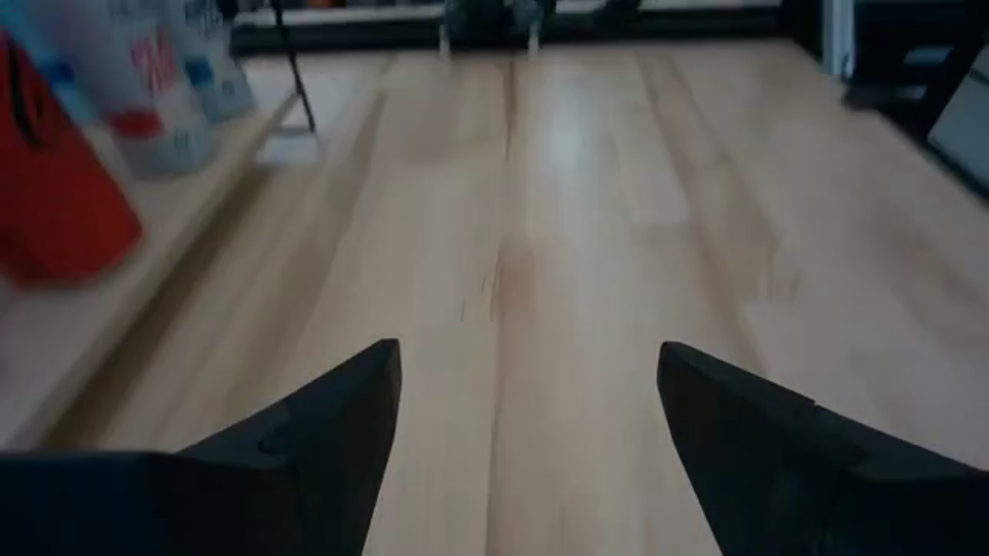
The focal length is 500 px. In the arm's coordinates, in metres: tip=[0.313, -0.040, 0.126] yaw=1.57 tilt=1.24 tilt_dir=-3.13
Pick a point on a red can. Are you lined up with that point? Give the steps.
Red can: pixel (70, 224)
Spot straight below the gripper: below the picture
Offset right in the picture ≈ -0.217 m
Offset up in the picture ≈ 0.129 m
Picture right, in the arm's axes = (cos(yaw), sin(yaw)) = (cos(1.57), sin(1.57)) = (0.001, 1.000)
Picture up, in the arm's axes = (-sin(yaw), cos(yaw)) = (-1.000, 0.001)
Move = offset right × picture right + offset up × picture up = -0.217 × (0.001, 1.000) + 0.129 × (-1.000, 0.001) = (-0.129, -0.217) m
New position = tip + move = (0.313, -0.040) + (-0.129, -0.217) = (0.184, -0.257) m
Distance to move = √((-0.129)² + (-0.217)²) = 0.252 m
Lined up (within 0.02 m)? 0.252 ≥ 0.02, so no
